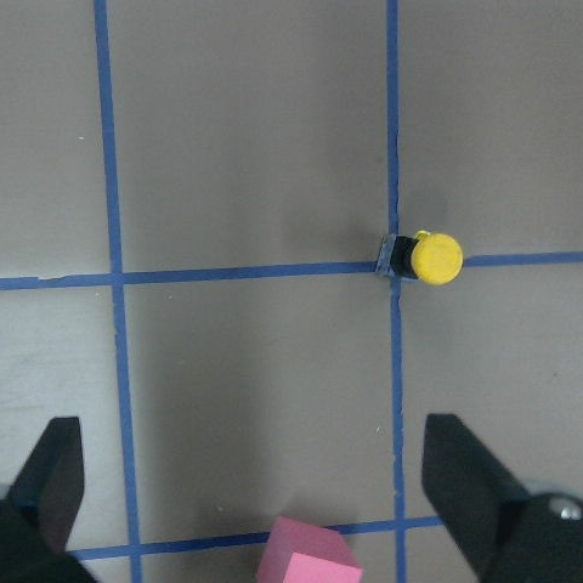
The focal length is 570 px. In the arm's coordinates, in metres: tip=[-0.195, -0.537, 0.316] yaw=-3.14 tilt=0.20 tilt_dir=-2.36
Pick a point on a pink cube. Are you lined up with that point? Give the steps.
Pink cube: pixel (305, 553)
Where the gripper would land: (179, 310)
Offset right in the image ≈ 0.096 m
Offset up in the image ≈ -0.192 m
Image right, in the arm's axes = (cos(yaw), sin(yaw)) = (cos(-3.14), sin(-3.14)) = (-1.000, -0.002)
Image up, in the arm's axes = (-sin(yaw), cos(yaw)) = (0.002, -1.000)
Move = offset right × image right + offset up × image up = 0.096 × (-1.000, -0.002) + (-0.192) × (0.002, -1.000) = (-0.096, 0.192) m
Target = tip + move = (-0.195, -0.537) + (-0.096, 0.192) = (-0.291, -0.345) m
Length of the move = √((-0.096)² + 0.192²) = 0.215 m
Lined up (within 0.02 m)? 0.215 ≥ 0.02, so no
